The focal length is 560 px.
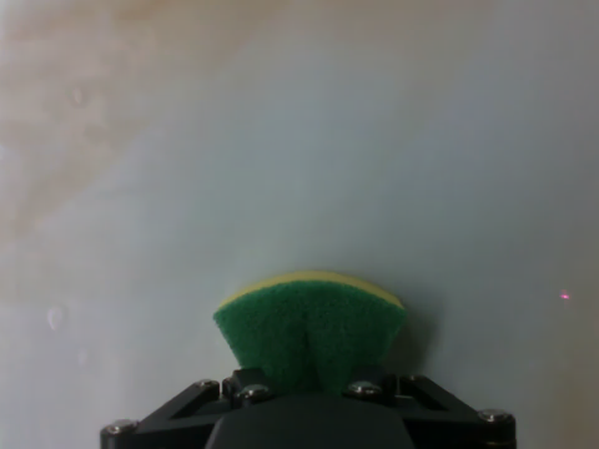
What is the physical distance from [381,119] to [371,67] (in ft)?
0.08

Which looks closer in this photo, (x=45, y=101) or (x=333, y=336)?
(x=333, y=336)

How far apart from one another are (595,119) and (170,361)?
228 mm

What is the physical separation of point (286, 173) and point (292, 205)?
0.01 m

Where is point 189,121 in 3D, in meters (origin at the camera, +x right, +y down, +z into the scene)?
(-0.051, -0.047, 0.261)

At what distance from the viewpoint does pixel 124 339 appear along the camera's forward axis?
267 mm

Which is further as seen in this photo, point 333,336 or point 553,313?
point 553,313

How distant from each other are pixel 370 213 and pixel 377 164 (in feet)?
0.08

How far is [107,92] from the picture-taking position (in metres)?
0.26

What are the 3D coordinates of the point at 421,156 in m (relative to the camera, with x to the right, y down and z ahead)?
(0.057, -0.032, 0.261)

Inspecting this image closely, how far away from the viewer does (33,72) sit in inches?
10.25

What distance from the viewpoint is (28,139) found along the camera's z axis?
0.26 m

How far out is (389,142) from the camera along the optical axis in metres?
0.26

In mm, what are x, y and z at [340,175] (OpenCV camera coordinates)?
(19, -23, 262)

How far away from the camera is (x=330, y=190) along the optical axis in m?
0.26

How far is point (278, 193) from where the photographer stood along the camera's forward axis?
0.26 meters

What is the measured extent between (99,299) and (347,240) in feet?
0.39

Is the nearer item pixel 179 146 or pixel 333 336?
pixel 333 336

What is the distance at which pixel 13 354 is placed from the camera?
267mm

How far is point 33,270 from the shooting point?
0.27 meters

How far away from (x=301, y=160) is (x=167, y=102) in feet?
0.22
